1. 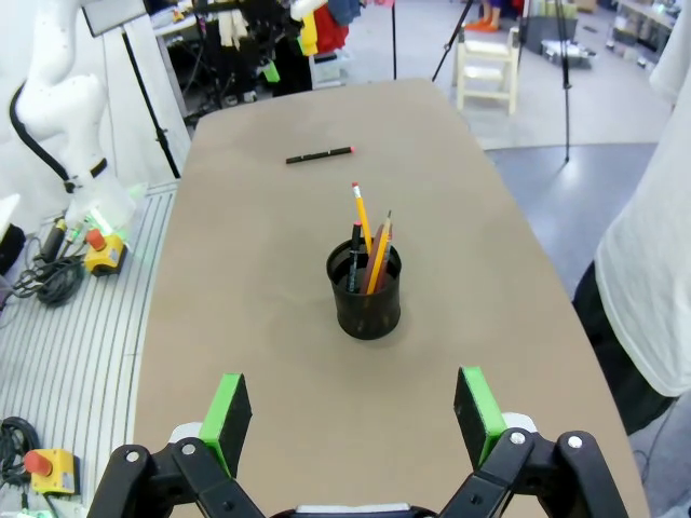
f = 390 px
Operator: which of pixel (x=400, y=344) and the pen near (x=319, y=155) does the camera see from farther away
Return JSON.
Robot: {"answer": "pen near (x=319, y=155)"}
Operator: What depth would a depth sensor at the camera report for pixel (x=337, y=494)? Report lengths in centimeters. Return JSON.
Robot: {"answer_cm": 36.6}
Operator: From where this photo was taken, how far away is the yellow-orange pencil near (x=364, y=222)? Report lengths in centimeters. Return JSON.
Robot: {"answer_cm": 43.7}
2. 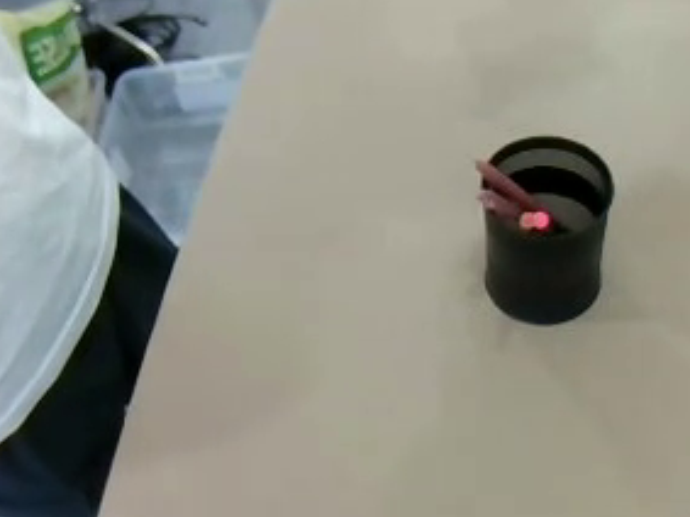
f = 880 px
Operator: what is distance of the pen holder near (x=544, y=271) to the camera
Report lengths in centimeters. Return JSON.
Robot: {"answer_cm": 54.2}
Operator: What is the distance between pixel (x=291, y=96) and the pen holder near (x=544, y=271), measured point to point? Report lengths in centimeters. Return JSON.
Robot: {"answer_cm": 31.4}
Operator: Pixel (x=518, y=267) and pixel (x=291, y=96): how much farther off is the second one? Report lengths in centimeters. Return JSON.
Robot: {"answer_cm": 20.9}
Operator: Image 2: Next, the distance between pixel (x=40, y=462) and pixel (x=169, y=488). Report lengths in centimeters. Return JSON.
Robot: {"answer_cm": 32.1}
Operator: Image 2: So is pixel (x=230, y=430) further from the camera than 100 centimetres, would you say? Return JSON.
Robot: {"answer": false}
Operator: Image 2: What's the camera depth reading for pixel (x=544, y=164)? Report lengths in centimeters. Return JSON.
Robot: {"answer_cm": 55.6}
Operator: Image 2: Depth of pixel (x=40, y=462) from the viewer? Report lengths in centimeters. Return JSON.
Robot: {"answer_cm": 82.1}
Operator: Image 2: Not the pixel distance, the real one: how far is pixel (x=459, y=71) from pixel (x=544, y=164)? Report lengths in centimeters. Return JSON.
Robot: {"answer_cm": 21.8}
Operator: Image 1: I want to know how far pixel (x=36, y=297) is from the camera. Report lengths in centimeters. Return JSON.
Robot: {"answer_cm": 77.2}
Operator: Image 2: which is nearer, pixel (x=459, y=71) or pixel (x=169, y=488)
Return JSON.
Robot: {"answer": "pixel (x=169, y=488)"}
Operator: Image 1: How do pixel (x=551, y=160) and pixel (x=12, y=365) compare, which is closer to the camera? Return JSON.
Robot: {"answer": "pixel (x=12, y=365)"}
